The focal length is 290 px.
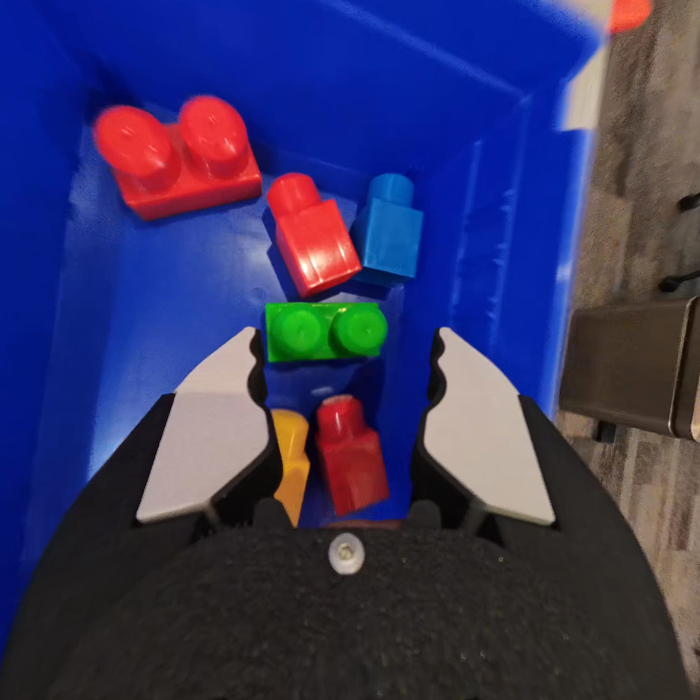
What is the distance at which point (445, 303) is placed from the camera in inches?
6.16

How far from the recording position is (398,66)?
11.9cm

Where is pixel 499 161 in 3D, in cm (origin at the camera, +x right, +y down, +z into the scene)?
(6.9, -8.7, 13.5)

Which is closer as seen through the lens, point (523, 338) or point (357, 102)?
point (523, 338)

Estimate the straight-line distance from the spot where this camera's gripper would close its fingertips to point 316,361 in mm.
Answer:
45

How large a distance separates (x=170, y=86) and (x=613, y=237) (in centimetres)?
162.9

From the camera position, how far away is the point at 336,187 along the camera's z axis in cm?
18.0

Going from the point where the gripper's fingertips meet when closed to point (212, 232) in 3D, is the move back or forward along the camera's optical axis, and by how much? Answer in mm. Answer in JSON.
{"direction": "forward", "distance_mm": 19}

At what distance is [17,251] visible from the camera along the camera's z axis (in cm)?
12.0

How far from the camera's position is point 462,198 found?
0.154 m

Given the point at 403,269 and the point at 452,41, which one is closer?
the point at 452,41

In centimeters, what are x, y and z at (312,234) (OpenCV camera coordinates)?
(-1.9, -5.7, 14.6)

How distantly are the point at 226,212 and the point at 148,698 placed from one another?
180mm

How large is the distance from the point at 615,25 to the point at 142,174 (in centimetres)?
179.0

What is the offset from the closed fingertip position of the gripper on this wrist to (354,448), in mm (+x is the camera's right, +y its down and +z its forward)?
(3, 62, 12)

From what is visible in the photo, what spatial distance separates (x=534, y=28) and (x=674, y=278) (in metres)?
1.778

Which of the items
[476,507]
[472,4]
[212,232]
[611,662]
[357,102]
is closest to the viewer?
[611,662]

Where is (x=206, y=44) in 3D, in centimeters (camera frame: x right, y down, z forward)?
(-5.8, -12.3, 11.8)

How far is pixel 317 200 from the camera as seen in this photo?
0.500 feet

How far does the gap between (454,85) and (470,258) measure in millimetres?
71

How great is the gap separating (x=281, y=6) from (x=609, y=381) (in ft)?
4.356

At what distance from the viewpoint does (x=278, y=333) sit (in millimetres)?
137

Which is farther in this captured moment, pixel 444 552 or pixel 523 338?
pixel 523 338

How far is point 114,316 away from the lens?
15.1cm

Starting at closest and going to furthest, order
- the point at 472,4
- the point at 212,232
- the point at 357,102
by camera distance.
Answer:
the point at 472,4, the point at 357,102, the point at 212,232

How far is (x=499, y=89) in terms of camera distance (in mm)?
123

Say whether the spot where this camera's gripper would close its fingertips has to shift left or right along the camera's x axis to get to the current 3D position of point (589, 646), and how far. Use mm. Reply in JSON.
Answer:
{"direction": "right", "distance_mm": 33}
